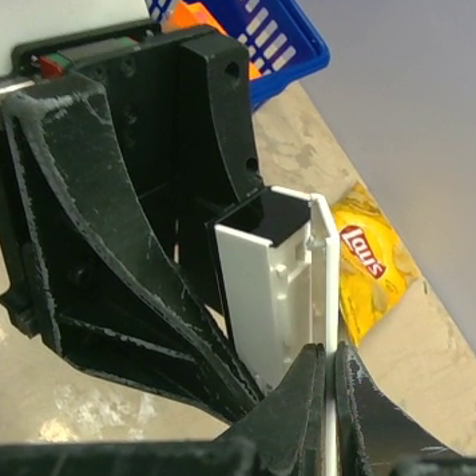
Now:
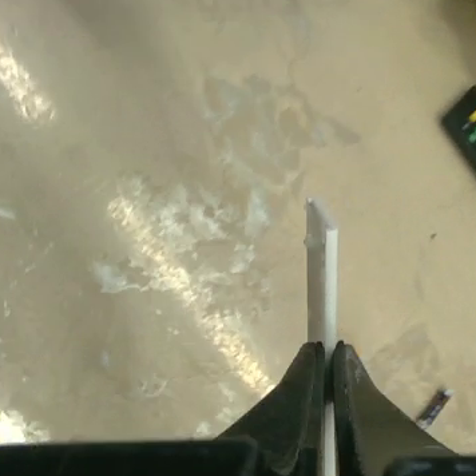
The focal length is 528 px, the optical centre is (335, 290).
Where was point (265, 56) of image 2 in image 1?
hidden
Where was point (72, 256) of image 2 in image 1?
[16, 435]
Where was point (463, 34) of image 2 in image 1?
hidden
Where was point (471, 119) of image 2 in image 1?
hidden
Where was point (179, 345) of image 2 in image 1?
out of view
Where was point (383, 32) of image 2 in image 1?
hidden
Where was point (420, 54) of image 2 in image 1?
hidden
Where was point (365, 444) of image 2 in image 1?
on the gripper
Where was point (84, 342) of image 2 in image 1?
out of view
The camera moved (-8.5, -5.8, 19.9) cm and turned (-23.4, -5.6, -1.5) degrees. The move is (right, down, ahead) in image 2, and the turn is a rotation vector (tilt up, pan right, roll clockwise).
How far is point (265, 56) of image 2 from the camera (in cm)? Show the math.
In image 1: hidden, so can't triangulate
Depth ≈ 34.9 cm
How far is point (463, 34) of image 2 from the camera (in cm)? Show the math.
In image 1: hidden, so can't triangulate
Depth ≈ 43.0 cm
